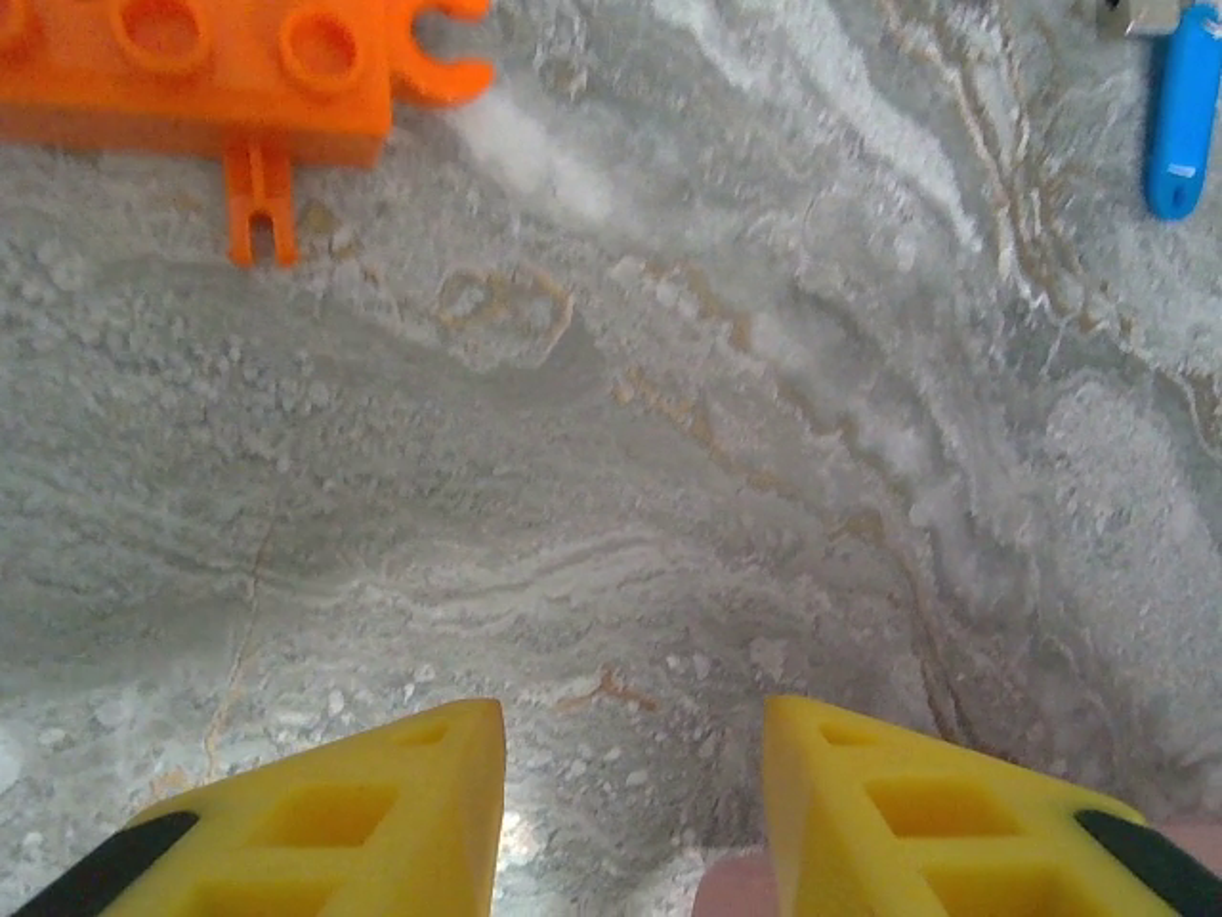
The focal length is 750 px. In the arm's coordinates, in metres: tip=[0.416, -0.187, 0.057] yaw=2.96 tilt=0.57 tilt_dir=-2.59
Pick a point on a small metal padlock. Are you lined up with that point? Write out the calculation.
Small metal padlock: at (1131, 27)
Spot straight below the gripper: (531, 648)
Error right in the image ≈ 0.137 m
Error up in the image ≈ 0.125 m
Image right, in the arm's axes = (cos(yaw), sin(yaw)) = (cos(2.96), sin(2.96)) = (-0.984, 0.181)
Image up, in the arm's axes = (-sin(yaw), cos(yaw)) = (-0.181, -0.984)
Move = error right * image right + error up * image up = 0.137 * (-0.984, 0.181) + 0.125 * (-0.181, -0.984) = (-0.157, -0.098) m
Target = tip + move = (0.416, -0.187) + (-0.157, -0.098) = (0.259, -0.285) m
Distance to move = sqrt((-0.157)^2 + (-0.098)^2) = 0.185 m
Lined up (within 0.02 m)? 0.185 >= 0.02, so no
